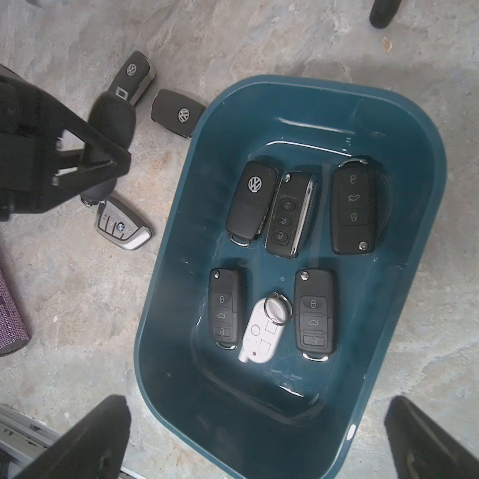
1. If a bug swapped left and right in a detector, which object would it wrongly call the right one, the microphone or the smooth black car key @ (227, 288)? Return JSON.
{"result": "the microphone"}
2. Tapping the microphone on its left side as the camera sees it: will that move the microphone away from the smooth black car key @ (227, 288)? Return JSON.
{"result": "no"}
